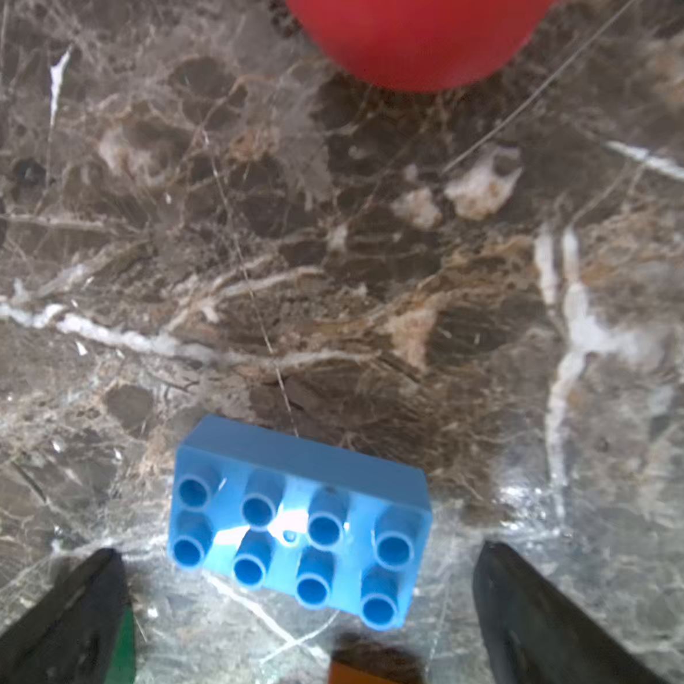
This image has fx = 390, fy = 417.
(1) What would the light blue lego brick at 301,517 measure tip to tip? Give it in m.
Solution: I'd guess 0.061 meters.
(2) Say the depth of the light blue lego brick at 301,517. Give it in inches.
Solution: I'd say 3.7 inches.
